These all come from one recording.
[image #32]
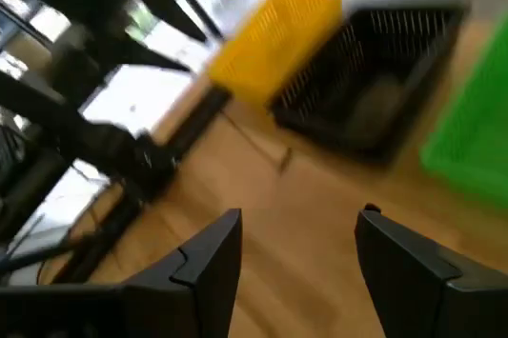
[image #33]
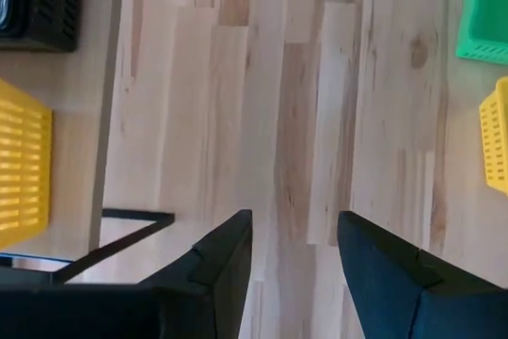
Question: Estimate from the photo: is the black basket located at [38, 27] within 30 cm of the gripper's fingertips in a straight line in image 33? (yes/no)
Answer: yes

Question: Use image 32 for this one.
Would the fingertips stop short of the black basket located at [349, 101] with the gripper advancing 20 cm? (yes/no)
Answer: yes

